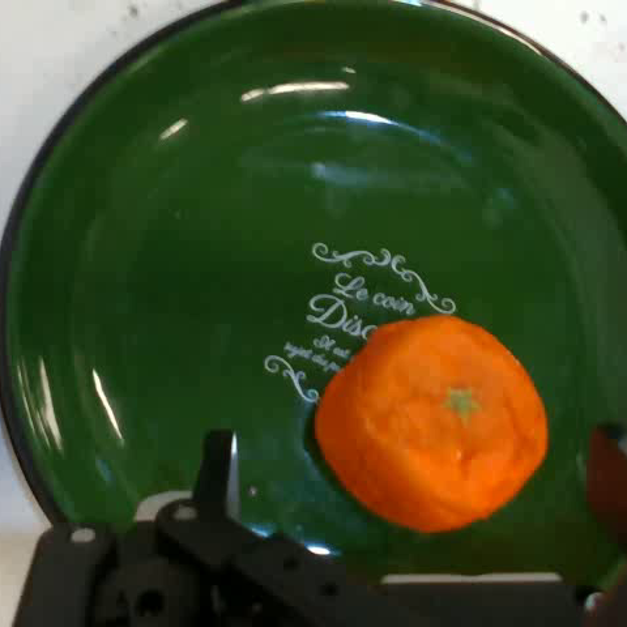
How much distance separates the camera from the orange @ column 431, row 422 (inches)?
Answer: The depth is 8.5 inches.
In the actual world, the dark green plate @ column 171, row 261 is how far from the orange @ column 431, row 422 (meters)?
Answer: Somewhere around 0.103 meters.
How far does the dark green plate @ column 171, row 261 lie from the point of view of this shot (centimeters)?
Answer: It's roughly 26.6 centimeters from the lens.
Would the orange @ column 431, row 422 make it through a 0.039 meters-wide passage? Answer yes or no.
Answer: No
